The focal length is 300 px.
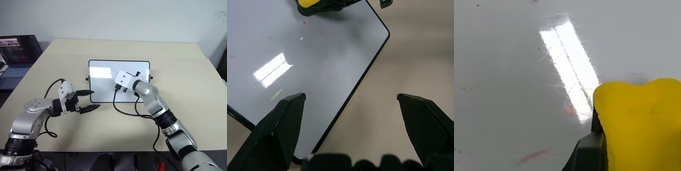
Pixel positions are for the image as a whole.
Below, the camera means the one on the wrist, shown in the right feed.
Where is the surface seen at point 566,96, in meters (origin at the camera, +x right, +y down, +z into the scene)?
(0.000, 0.005, 0.122)

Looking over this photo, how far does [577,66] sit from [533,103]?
0.077 ft

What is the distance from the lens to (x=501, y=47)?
13.2cm

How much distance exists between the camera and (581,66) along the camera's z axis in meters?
0.125

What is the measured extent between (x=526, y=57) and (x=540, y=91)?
0.016 m

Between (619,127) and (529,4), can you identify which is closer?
(619,127)

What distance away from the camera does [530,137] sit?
0.382 feet

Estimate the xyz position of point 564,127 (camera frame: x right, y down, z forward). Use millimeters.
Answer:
(-1, 16, 117)

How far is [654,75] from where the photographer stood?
0.394 feet

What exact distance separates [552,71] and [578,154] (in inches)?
2.22

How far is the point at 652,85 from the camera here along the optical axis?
0.322 feet

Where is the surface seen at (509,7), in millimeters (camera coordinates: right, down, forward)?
(-24, -33, 138)

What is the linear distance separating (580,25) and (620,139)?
0.199ft

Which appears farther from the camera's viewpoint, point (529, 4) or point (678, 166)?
point (529, 4)

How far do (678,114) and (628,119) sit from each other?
1.6 cm

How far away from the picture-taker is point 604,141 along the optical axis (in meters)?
0.085

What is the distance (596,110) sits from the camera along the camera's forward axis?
95mm

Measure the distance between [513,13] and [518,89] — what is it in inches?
1.38

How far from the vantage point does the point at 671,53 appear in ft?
0.399

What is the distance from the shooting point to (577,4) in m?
0.135

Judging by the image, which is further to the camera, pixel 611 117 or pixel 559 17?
pixel 559 17
